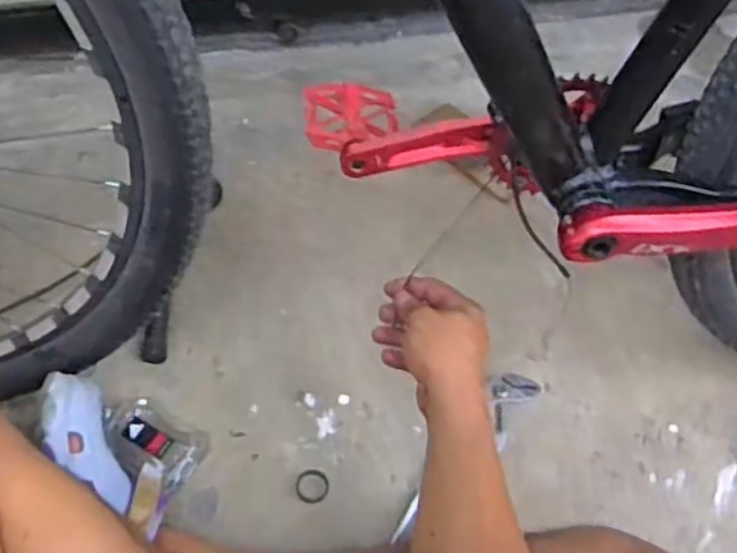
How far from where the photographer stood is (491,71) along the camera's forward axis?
0.543 m

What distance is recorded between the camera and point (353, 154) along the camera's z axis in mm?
727

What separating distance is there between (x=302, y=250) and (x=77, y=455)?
0.388 meters

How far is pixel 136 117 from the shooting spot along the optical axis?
543 millimetres

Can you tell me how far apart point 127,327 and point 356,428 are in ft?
0.900

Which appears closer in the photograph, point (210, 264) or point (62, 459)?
point (62, 459)

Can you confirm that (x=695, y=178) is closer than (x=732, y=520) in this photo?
Yes

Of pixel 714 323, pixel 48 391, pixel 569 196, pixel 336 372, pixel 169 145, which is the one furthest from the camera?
pixel 336 372

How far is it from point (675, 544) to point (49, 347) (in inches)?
25.82

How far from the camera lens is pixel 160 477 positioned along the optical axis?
2.387ft

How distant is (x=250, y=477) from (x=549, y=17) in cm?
87.5

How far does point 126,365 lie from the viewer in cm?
87.3

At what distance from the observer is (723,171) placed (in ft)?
2.070

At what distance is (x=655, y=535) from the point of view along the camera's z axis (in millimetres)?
806

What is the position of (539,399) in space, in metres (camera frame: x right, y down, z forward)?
(0.186, 0.137, 0.878)

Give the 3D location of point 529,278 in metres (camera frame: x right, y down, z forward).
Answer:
(0.196, 0.004, 0.989)

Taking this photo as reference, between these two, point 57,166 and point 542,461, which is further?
point 57,166

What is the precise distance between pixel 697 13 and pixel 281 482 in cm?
56.3

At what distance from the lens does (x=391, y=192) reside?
1.021m

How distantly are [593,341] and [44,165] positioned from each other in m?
0.707

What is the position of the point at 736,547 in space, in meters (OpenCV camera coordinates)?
(0.370, 0.275, 0.810)

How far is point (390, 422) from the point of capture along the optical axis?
850 millimetres

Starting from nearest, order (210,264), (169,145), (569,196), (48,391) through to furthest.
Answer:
(169,145)
(569,196)
(48,391)
(210,264)
